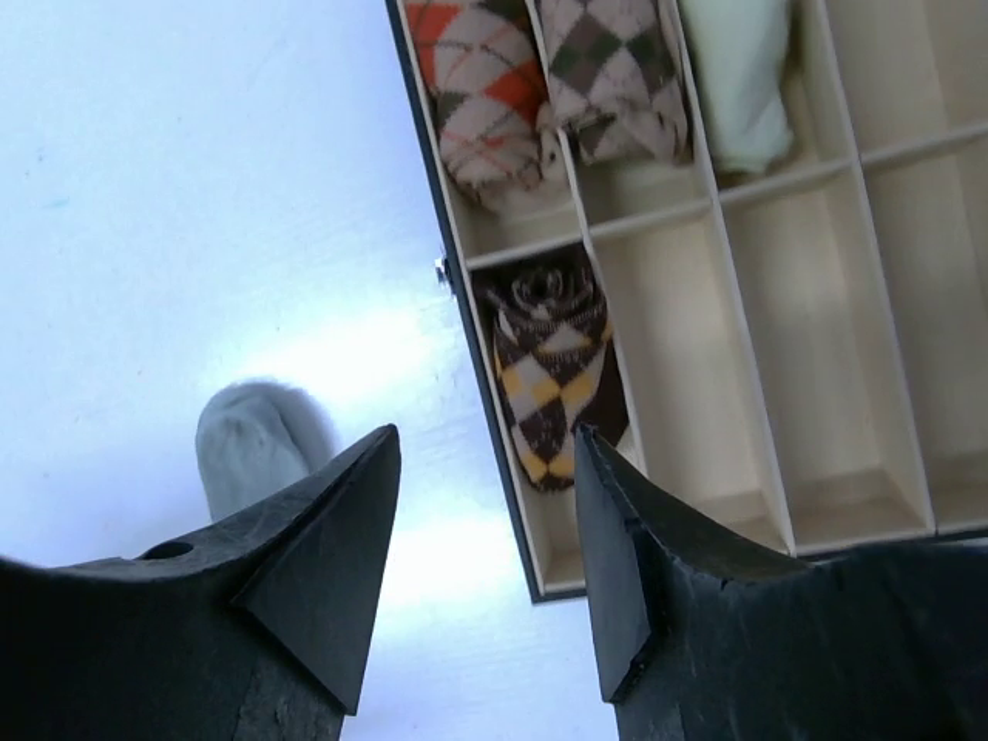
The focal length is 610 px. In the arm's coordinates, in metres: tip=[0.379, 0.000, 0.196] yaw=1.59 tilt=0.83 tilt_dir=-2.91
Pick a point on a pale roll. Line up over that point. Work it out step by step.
Pale roll: pixel (738, 76)
Spot straight below the gripper: (559, 390)
Offset right in the picture ≈ 0.076 m
Offset up in the picture ≈ 0.138 m
Picture right, in the arm's axes = (cos(yaw), sin(yaw)) = (cos(1.59), sin(1.59)) = (-0.019, 1.000)
Picture up, in the arm's axes = (-sin(yaw), cos(yaw)) = (-1.000, -0.019)
Move = offset right × picture right + offset up × picture up = 0.076 × (-0.019, 1.000) + 0.138 × (-1.000, -0.019) = (-0.139, 0.073) m
New position = tip + move = (0.379, 0.000) + (-0.139, 0.073) = (0.240, 0.073) m
Length of the move = √((-0.139)² + 0.073²) = 0.157 m
Lined up before the move (within 0.02 m)? 0.157 ≥ 0.02, so no
